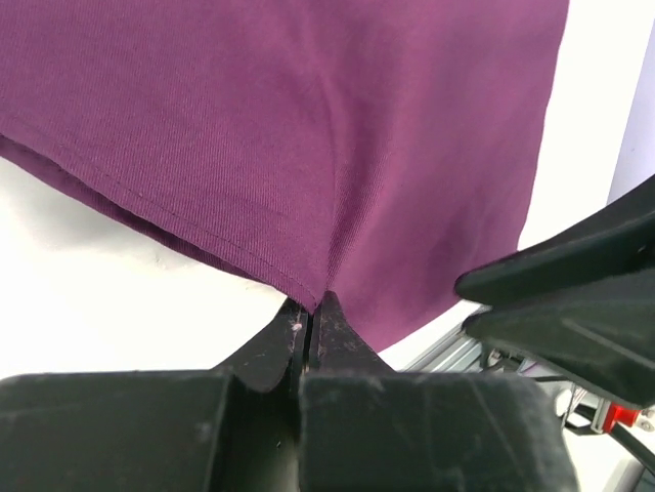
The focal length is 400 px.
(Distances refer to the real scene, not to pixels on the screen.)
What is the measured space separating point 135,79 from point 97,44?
0.014 metres

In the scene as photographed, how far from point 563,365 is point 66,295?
0.689 feet

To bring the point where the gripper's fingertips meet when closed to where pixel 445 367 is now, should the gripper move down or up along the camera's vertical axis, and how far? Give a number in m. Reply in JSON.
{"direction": "down", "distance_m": 0.110}

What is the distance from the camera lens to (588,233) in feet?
0.512

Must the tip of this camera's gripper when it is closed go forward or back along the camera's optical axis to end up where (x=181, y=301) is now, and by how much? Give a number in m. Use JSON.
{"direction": "forward", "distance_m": 0.057}

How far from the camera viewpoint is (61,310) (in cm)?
17.1

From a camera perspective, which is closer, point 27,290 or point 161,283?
point 27,290

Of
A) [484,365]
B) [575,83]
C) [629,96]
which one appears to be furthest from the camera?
[629,96]

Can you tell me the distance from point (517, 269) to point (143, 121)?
0.153 metres

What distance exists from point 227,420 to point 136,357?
18.7cm

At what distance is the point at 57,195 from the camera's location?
0.157 m

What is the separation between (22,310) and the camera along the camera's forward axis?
16.1cm

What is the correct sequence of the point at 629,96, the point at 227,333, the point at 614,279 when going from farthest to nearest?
1. the point at 629,96
2. the point at 227,333
3. the point at 614,279

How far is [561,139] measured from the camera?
452 millimetres

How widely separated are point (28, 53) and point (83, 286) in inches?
3.73

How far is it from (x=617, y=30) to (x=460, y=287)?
1.569 feet

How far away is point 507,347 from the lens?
166 millimetres

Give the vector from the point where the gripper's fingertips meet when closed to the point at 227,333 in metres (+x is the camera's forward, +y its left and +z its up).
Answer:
(0.083, 0.054, -0.031)

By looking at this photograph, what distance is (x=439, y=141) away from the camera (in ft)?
0.807

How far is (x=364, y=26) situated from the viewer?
0.617 feet

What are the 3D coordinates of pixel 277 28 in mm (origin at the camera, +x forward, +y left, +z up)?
(163, 22, 92)

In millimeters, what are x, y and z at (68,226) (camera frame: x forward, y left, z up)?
(162, 107, 11)

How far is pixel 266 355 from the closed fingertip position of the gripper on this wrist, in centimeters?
6.5

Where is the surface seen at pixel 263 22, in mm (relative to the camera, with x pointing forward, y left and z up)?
(158, 27, 91)

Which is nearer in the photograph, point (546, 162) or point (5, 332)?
point (5, 332)

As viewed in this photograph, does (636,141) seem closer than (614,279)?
No

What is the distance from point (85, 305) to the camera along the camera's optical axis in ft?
0.579
